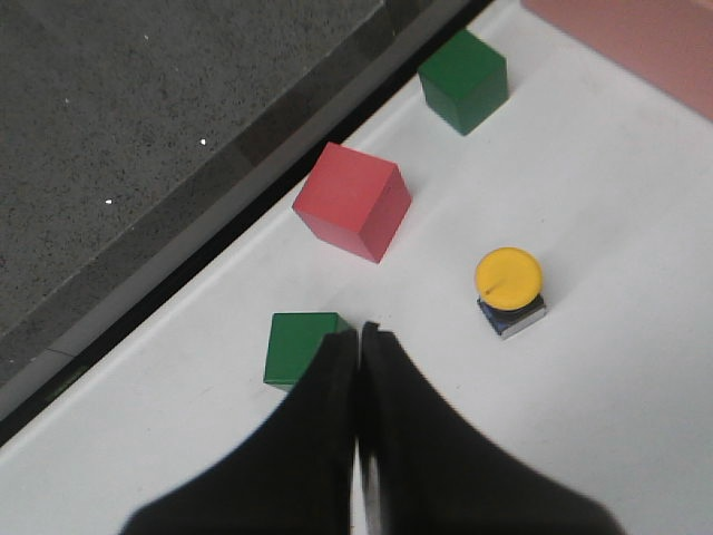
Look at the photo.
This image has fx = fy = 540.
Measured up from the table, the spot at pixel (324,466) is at 318 mm.
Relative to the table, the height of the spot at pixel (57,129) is 95 mm.
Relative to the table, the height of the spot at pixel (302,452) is 316 mm.
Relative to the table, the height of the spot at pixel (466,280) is 0 mm.
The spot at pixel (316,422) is 308 mm above the table.
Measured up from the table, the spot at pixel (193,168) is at 96 mm.
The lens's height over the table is 388 mm.
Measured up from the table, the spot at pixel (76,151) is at 95 mm.
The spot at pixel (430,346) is 0 mm above the table.
